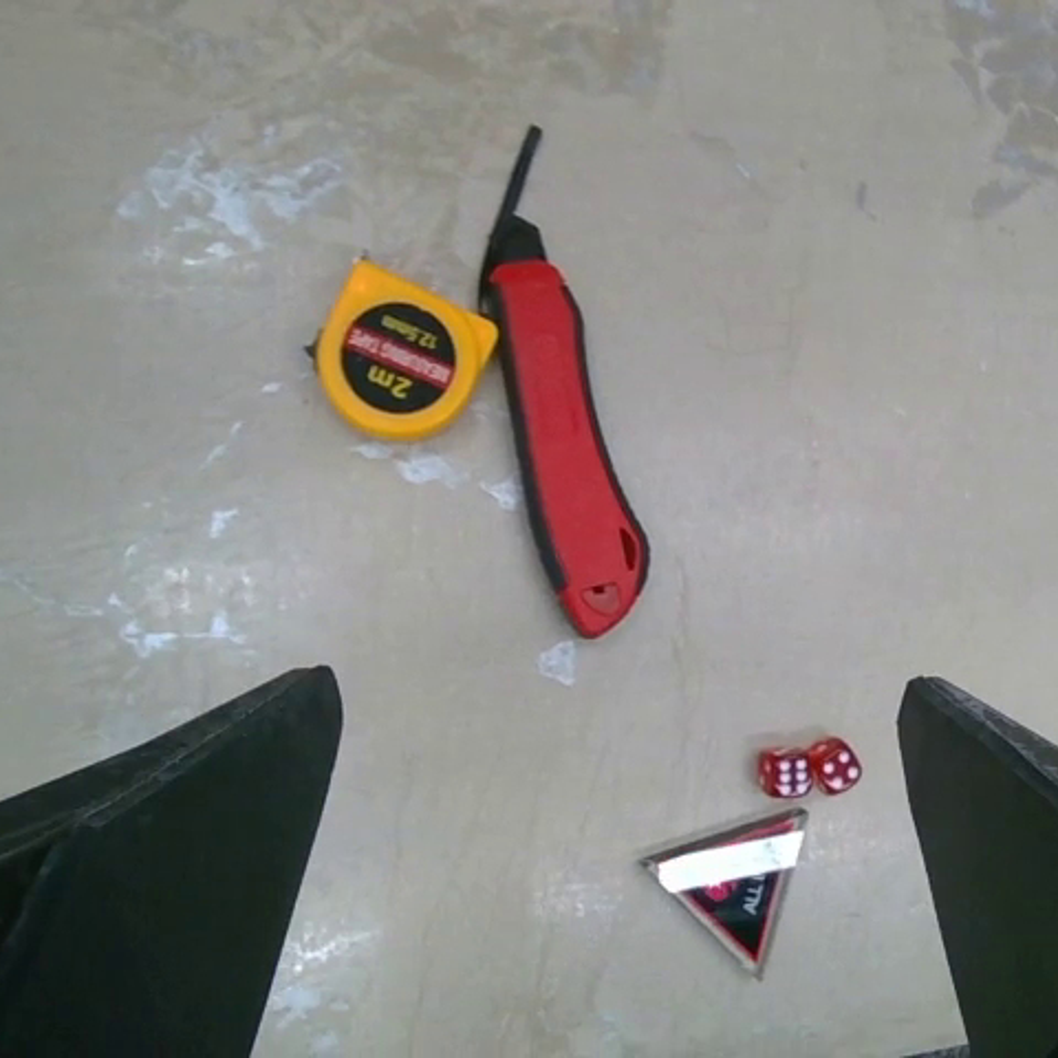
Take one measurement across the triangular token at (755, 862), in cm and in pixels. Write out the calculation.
Actual size ~ 6.1 cm
Edges: (699, 920), (805, 811)
Apparent size = sqrt((805 - 699)**2 + (920 - 811)**2) = 152 px
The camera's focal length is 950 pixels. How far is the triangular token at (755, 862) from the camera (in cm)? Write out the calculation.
Depth = focal length * actual size / apparent size = 950 * 6.1 / 152 = 38.1 cm
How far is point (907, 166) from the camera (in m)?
0.414
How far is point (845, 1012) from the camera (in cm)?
40.0
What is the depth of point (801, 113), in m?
0.403
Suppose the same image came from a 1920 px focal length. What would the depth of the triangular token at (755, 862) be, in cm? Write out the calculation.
Depth = focal length * actual size / apparent size = 1920 * 6.1 / 152 = 77.1 cm
